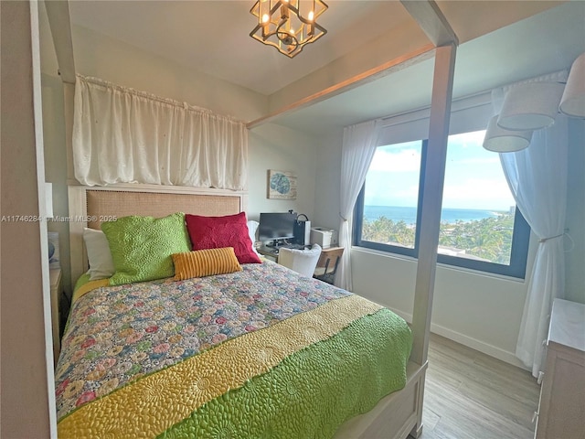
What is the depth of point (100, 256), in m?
1.731
